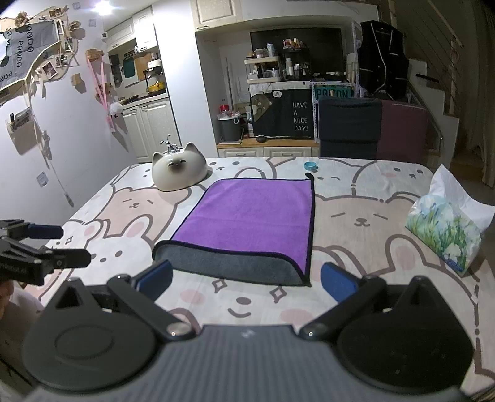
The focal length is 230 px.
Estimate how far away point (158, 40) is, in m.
1.756
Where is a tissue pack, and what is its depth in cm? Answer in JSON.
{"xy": [441, 225], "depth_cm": 31.7}
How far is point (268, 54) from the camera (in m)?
1.824
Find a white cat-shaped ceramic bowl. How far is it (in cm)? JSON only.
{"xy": [179, 169], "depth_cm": 64.4}
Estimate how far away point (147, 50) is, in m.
1.938
